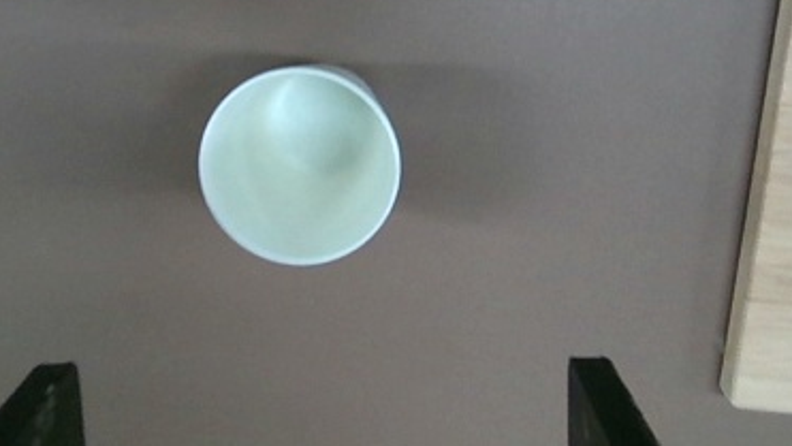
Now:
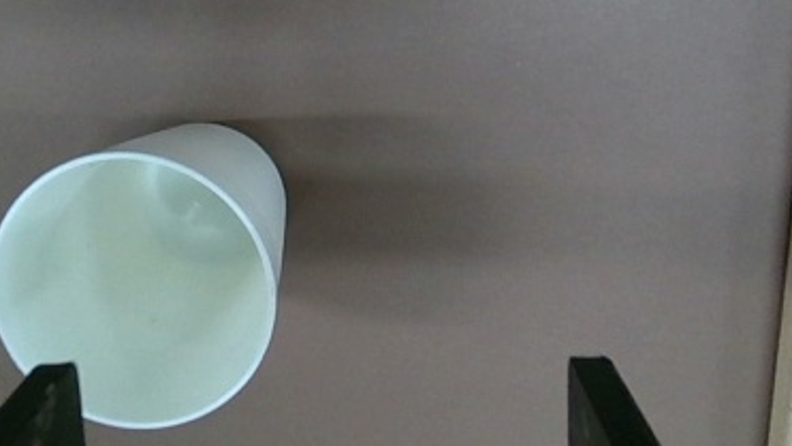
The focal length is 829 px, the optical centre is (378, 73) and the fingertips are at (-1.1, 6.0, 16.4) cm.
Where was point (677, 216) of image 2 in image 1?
[669, 151]
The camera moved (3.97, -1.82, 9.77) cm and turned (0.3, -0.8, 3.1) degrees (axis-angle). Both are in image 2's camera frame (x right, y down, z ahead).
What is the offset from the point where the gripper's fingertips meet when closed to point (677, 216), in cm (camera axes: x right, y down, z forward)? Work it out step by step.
In image 1: (669, 151)
Lens distortion: small
With the camera's turn undone = (669, 151) rotated by (-0.3, 0.8, -3.1) degrees = (686, 140)
Shift in y = 140 - 216 = -76 px
Pixels from centre = 140 - 73 = 67 px
Depth = (focal length * move down - pixels from centre * move ahead) / shift = (829 * (-1.82) - 67 * 9.77) / (-76) = (-1508.78 - 654.59) / (-76) = -2163.37 / (-76) = 28.5 cm
Right of the camera = (x - centre x) * depth / focal length = (677 - 378) * 28.5 / 829 = 10.3 cm
Down from the camera = (y - centre y) * depth / focal length = (216 - 73) * 28.5 / 829 = 4.9 cm
Offset = (right, down, depth) - fingertips = (10.3, 4.9, 28.5) - (-1.1, 6.0, 16.4) = (11.4, -1.1, 12.1) cm
Between the fingers? no
